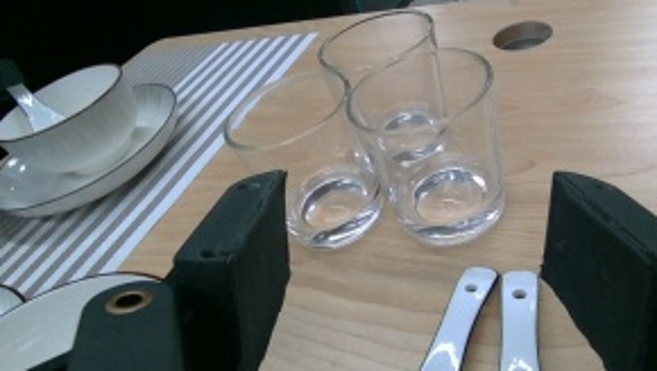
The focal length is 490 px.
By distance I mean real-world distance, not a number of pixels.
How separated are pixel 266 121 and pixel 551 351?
7.88 inches

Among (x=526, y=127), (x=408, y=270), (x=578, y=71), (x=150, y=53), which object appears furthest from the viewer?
(x=150, y=53)

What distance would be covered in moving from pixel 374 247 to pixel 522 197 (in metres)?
0.089

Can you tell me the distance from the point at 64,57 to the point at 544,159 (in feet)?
4.248

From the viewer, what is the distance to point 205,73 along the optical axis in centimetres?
58.2

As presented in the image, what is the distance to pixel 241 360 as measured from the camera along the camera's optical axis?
77 mm

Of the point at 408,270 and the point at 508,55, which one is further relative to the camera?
the point at 508,55

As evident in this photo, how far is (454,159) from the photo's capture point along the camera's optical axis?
225mm

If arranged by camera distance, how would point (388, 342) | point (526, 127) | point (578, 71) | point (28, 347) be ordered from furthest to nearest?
point (578, 71) > point (526, 127) > point (388, 342) > point (28, 347)

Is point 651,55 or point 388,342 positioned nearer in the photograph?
point 388,342

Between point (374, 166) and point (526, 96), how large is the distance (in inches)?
6.12

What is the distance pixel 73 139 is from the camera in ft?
1.357

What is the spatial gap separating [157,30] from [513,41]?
52.55 inches

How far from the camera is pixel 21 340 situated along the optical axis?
0.198 metres

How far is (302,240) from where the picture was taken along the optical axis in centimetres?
30.3

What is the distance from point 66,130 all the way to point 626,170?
40.1 centimetres

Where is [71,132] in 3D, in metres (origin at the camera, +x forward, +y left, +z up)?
(0.409, 0.203, 0.043)

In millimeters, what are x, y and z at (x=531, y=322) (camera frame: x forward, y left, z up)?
(204, -87, -59)

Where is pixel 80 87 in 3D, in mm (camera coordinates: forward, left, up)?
(487, 233, 94)

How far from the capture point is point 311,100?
31.5 centimetres

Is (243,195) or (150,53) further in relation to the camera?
(150,53)

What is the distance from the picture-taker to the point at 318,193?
0.268m

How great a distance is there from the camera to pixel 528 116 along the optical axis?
322mm
